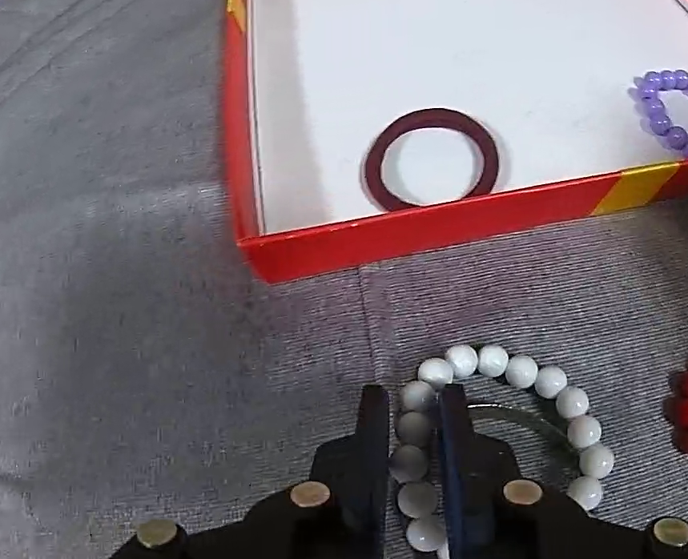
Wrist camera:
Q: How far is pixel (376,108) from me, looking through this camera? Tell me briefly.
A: Close to 7.6 inches.
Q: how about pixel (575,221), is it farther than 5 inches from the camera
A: yes
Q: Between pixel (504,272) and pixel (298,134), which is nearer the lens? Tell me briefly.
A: Pixel (504,272) is closer to the camera.
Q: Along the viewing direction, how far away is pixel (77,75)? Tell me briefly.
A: About 9.1 inches from the camera.
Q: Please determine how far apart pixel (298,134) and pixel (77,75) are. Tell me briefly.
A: Somewhere around 6.0 inches.
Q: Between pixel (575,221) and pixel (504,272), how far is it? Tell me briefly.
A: Around 1.4 inches, point to point.
